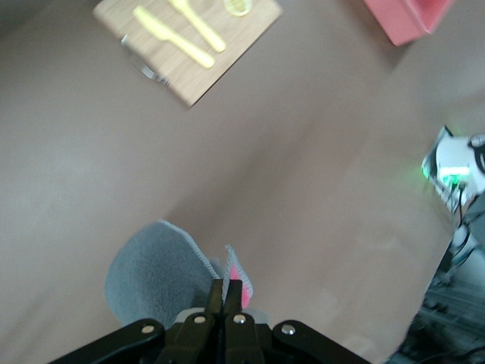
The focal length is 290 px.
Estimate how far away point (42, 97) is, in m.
0.507
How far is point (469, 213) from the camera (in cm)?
103.1
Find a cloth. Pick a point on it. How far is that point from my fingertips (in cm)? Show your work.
Where the fingertips would meet: pixel (226, 296), depth: about 16.4 cm
Cloth: pixel (151, 277), depth: about 20.4 cm
Ahead = object depth - fingertip depth = 20.4 - 16.4 = 4.0 cm
Right of the fingertips: about -5.5 cm
Down from the fingertips: about 0.2 cm
Straight-line distance = sqrt(ahead^2 + right^2 + down^2) = sqrt(4.0^2 + (-5.5)^2 + 0.2^2) = 6.8 cm
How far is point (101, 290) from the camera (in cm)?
53.1
